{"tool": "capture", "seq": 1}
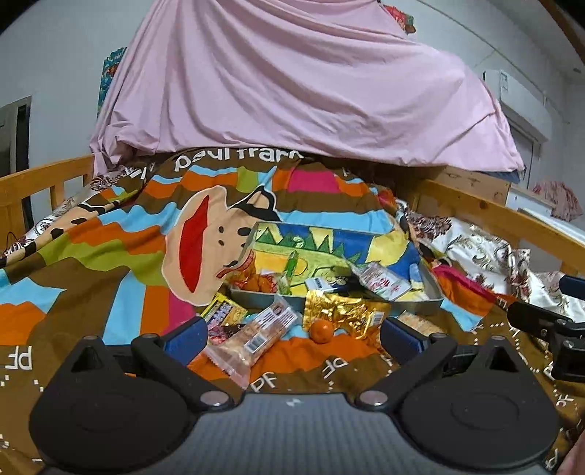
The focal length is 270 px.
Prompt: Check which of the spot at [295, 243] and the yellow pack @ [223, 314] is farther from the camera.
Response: It's the spot at [295, 243].

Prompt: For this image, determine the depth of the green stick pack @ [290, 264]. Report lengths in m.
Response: The depth is 0.502m.

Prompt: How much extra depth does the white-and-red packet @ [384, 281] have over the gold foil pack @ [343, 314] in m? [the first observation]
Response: 0.061m farther.

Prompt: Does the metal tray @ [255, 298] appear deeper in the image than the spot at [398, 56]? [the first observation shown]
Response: No.

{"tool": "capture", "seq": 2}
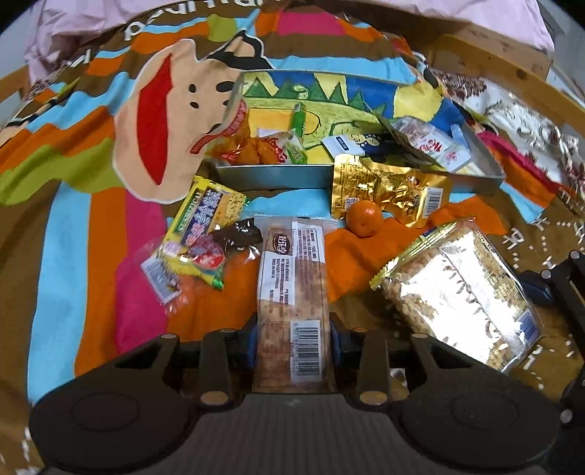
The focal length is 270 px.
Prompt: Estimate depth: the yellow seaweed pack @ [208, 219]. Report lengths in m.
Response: The yellow seaweed pack @ [208, 219] sits about 0.214m away.

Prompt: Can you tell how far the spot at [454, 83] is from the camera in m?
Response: Looks like 0.440m.

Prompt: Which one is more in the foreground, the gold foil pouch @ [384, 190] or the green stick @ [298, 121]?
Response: I'd say the gold foil pouch.

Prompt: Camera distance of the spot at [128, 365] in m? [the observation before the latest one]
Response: The camera is 0.079m from the spot at [128, 365].

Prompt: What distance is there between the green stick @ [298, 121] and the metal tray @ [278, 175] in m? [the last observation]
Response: Approximately 0.114m.

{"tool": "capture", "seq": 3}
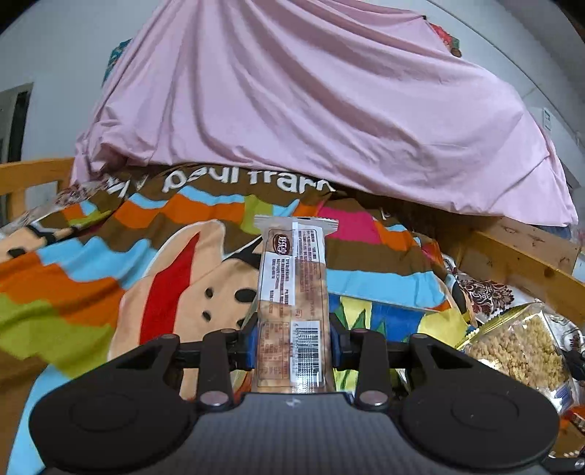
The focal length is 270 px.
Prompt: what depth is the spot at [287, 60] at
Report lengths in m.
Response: 0.600m or so.

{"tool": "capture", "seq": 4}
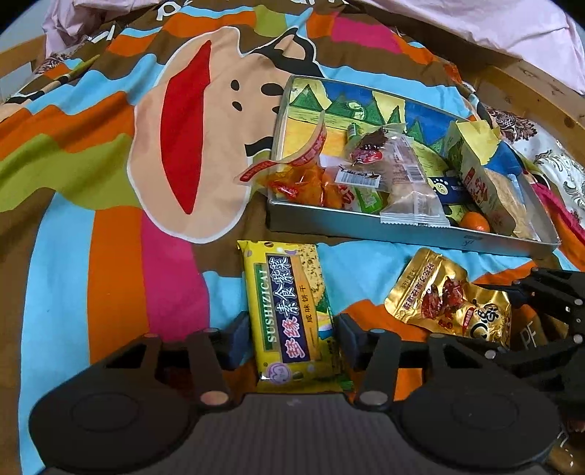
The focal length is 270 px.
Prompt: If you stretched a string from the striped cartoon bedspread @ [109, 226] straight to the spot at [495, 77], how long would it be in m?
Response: It comes to 0.865m.

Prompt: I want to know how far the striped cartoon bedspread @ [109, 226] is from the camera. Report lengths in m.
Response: 0.158m.

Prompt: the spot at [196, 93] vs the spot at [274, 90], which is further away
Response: It would be the spot at [274, 90].

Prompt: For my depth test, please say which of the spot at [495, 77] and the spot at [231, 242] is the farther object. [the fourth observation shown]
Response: The spot at [495, 77], by depth.

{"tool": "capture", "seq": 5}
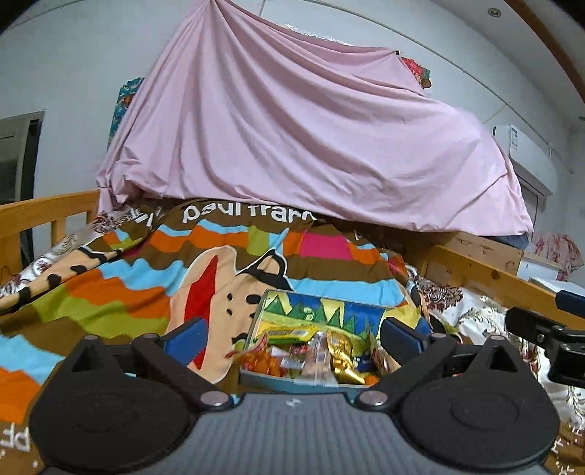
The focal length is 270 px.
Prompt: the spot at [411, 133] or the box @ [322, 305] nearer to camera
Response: The box @ [322, 305] is nearer the lens.

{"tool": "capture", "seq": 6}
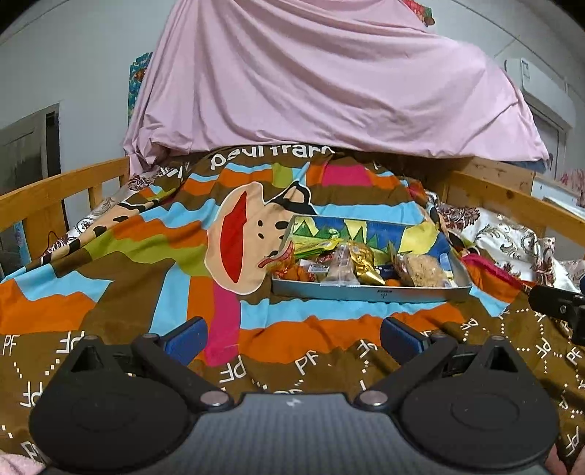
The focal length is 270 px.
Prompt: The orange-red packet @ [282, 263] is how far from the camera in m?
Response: That's 0.438m.

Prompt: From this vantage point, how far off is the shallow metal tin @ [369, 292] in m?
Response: The camera is 0.419m from the shallow metal tin @ [369, 292].

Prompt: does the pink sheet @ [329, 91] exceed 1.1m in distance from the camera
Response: No.

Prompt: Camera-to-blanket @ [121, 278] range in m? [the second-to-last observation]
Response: The blanket @ [121, 278] sits about 0.412m away.

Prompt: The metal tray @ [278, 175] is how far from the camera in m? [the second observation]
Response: The metal tray @ [278, 175] sits about 0.255m away.

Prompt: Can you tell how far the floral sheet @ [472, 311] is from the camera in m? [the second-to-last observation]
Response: The floral sheet @ [472, 311] sits about 0.534m away.

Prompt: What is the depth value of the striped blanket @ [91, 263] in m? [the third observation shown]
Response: Depth: 0.292m.

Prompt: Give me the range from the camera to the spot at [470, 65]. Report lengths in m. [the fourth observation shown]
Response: 0.517m or so.

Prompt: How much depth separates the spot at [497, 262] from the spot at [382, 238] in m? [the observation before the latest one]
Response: I'd say 0.436m.

